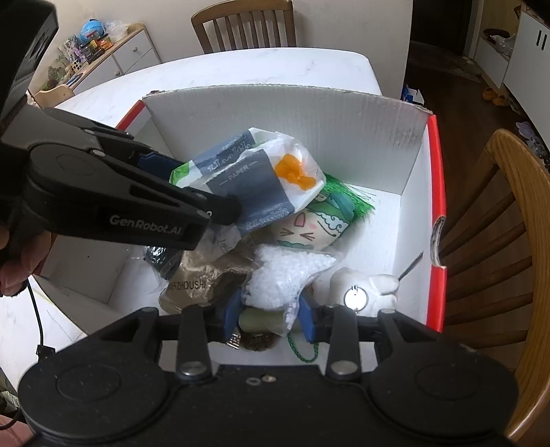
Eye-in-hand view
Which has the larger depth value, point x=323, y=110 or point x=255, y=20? point x=255, y=20
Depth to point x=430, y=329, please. ~7 cm
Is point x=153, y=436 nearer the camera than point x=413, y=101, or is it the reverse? point x=153, y=436
